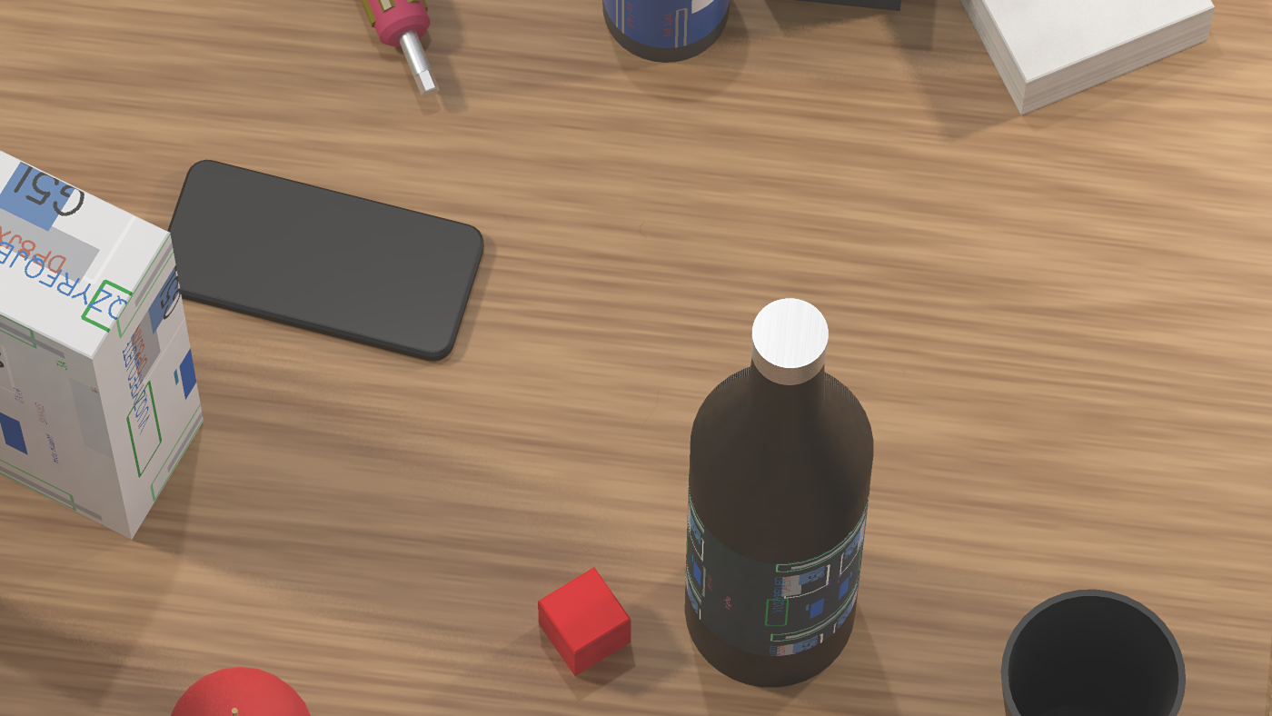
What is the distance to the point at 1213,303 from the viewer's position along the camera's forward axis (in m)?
2.472

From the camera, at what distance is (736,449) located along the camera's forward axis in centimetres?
220.6

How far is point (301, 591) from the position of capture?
241.3cm

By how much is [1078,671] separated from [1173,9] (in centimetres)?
32.9

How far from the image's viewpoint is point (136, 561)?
2.419 m

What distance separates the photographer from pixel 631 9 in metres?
2.481

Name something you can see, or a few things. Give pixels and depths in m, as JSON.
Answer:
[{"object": "cube", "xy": [584, 621], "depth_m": 2.377}]

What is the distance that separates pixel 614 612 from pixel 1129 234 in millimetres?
309

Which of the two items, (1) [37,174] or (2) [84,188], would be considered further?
(2) [84,188]

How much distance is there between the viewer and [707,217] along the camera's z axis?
8.162 ft

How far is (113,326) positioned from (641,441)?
0.983 feet

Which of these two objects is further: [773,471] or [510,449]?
[510,449]

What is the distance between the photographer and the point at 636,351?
246.1 centimetres

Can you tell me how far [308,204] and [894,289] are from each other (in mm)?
270

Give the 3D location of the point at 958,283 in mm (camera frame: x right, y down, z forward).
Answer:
(147, -34, 2475)

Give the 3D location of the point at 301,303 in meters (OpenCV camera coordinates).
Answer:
(-0.152, -0.025, 2.461)

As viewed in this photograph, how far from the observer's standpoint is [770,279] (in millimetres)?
2476
